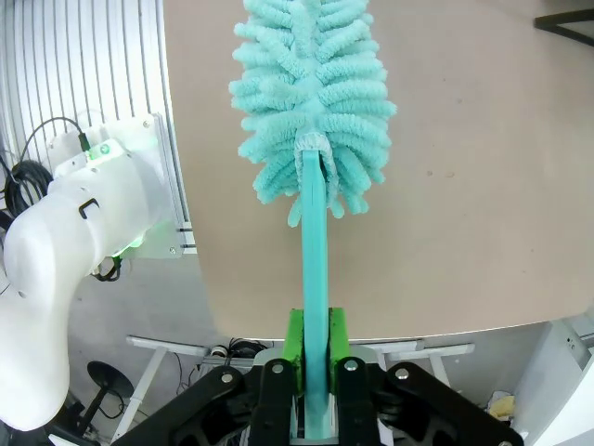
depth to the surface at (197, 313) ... 64.4 inches
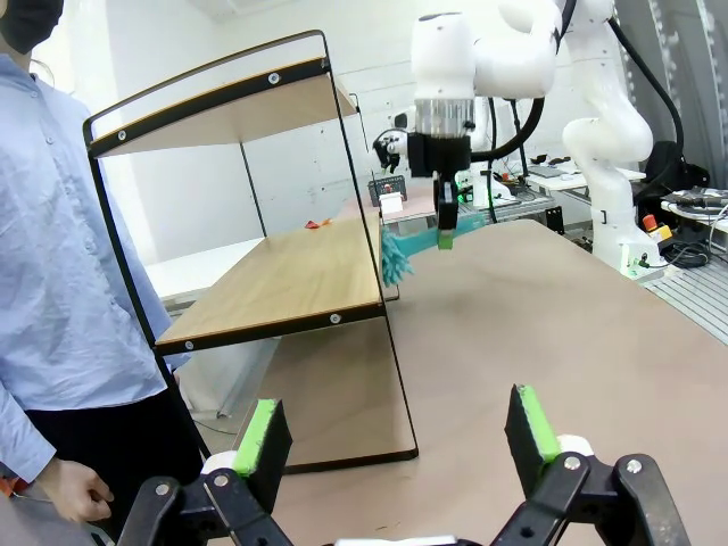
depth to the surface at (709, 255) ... 33.3 inches
